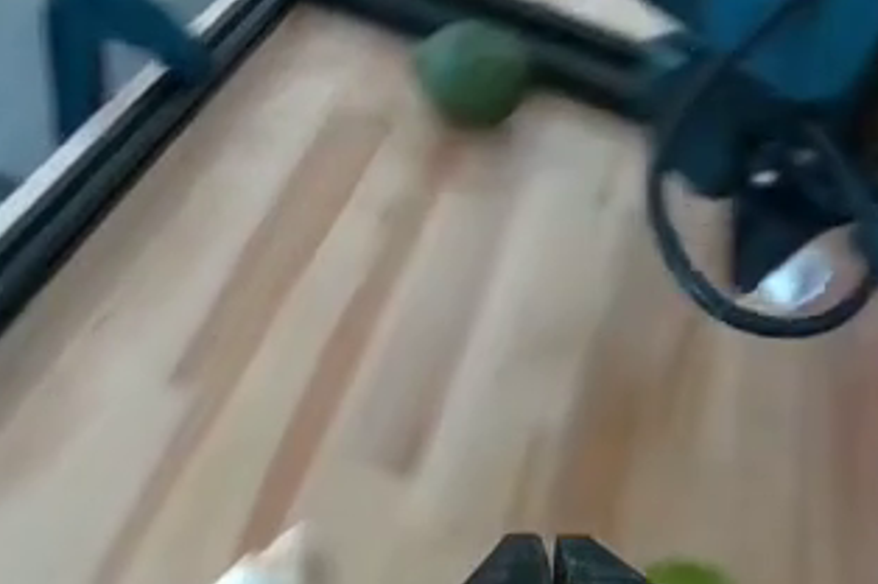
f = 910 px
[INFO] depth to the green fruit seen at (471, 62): 52.0 cm
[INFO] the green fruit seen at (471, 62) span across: 6.5 cm
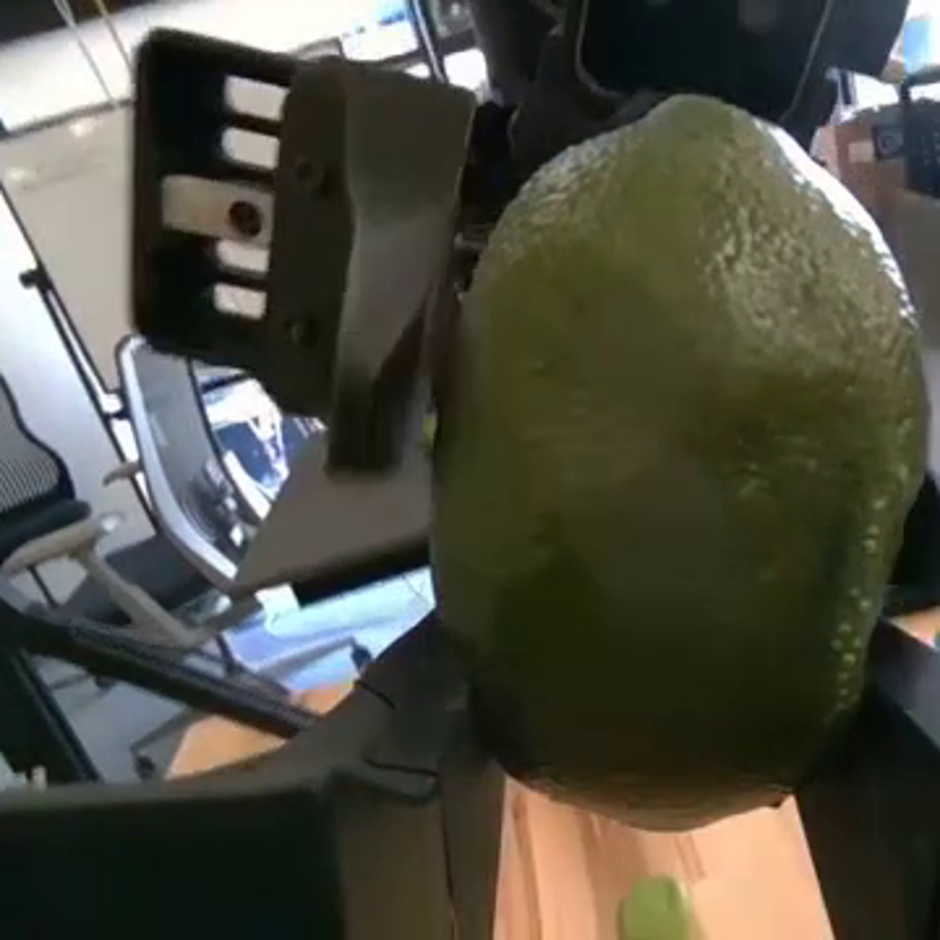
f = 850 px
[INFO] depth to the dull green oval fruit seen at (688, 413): 7.5 cm
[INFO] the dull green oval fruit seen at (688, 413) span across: 4.5 cm
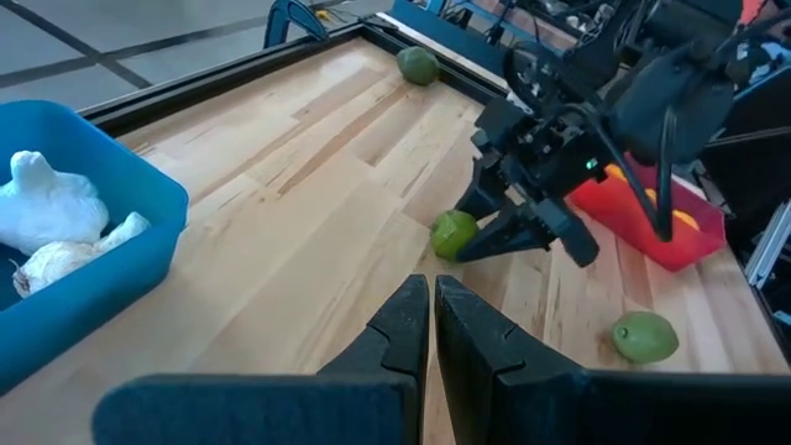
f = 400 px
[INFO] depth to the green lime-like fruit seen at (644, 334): 36.0 cm
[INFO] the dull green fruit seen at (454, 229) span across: 4.6 cm
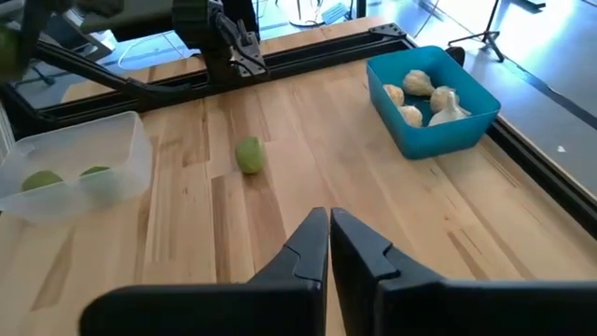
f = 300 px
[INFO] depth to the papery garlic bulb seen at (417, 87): 49.3 cm
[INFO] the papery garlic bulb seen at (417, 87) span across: 4.2 cm
